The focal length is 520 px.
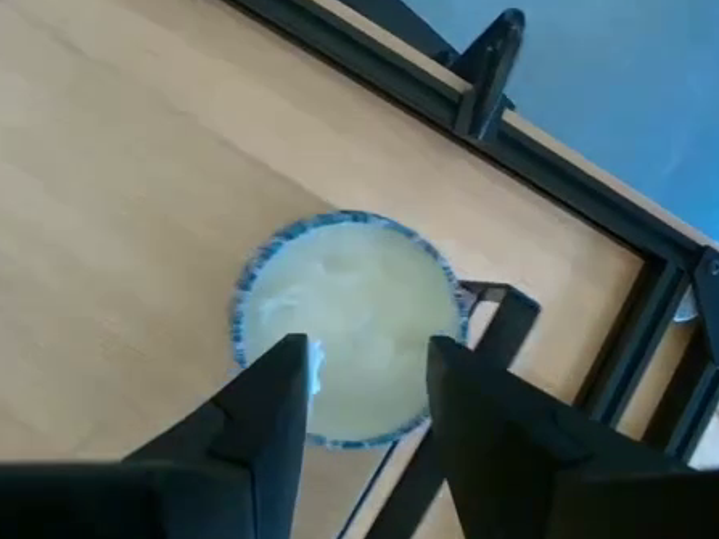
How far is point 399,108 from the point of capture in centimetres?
32.0

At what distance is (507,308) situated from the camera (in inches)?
5.78

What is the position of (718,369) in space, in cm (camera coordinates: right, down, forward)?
(22.7, 6.3, 34.5)

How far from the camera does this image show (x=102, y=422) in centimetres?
15.1

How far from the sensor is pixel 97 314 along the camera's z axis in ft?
0.494

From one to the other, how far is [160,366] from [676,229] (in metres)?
0.330

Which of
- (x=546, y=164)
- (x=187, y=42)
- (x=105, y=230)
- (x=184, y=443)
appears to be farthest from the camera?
(x=546, y=164)

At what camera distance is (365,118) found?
31.6cm

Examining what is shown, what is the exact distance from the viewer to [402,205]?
0.321 metres

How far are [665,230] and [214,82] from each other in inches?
11.40

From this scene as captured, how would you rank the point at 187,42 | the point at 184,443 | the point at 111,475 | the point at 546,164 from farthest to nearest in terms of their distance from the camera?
the point at 546,164
the point at 187,42
the point at 184,443
the point at 111,475

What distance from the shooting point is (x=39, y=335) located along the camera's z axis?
14.8cm

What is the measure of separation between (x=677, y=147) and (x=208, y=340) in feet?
1.830

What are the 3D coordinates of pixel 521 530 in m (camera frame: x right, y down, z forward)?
(0.021, 0.034, 0.069)

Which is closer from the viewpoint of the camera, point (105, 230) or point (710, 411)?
point (105, 230)

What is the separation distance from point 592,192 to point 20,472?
1.143 feet

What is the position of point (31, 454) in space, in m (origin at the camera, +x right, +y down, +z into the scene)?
(-0.097, 0.055, 0.147)

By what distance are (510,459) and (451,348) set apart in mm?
30

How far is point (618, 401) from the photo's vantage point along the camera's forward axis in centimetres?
33.6

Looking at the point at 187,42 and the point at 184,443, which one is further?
the point at 187,42

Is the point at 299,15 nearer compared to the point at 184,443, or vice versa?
the point at 184,443

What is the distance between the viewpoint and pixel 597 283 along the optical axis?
1.143 ft

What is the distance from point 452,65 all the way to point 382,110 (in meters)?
0.061
